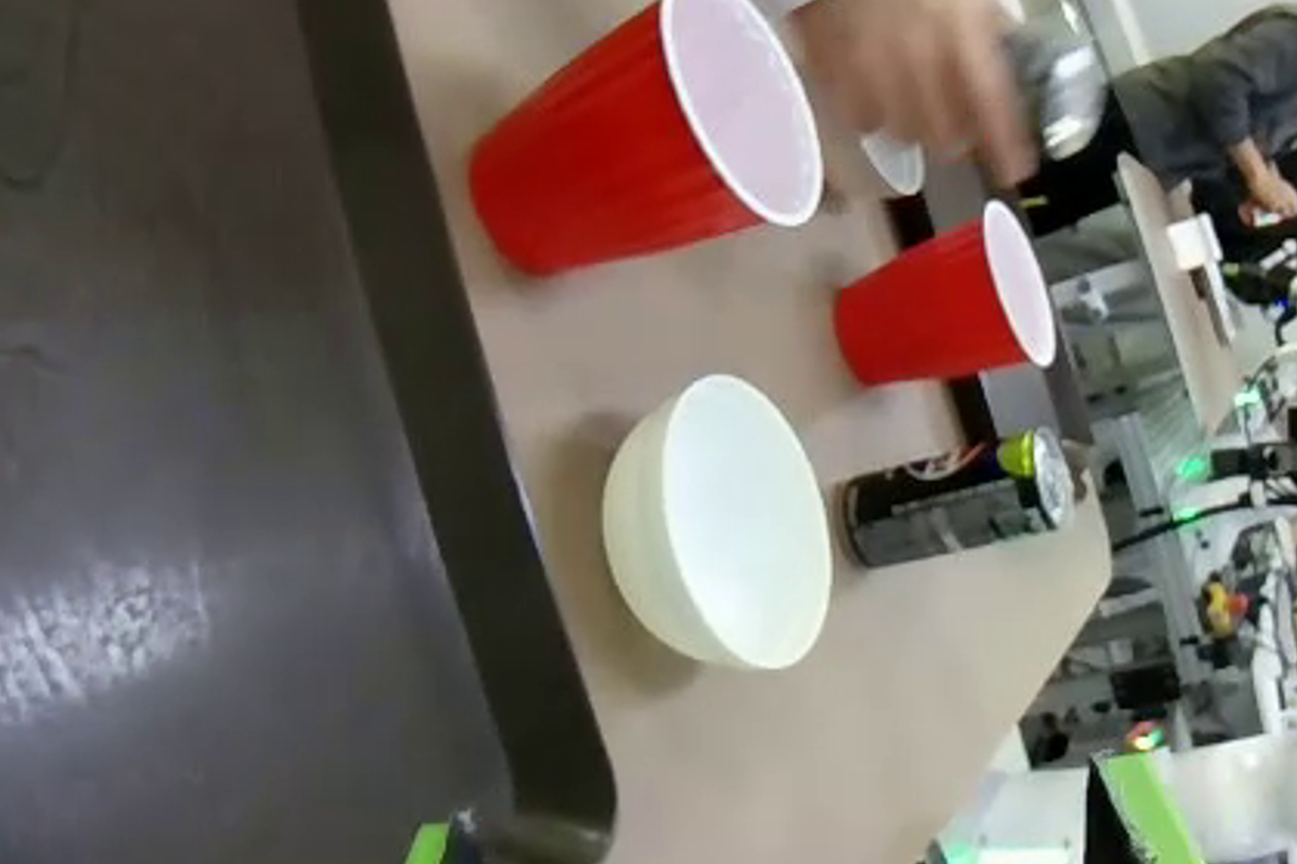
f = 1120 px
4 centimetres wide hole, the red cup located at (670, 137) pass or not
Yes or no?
No.
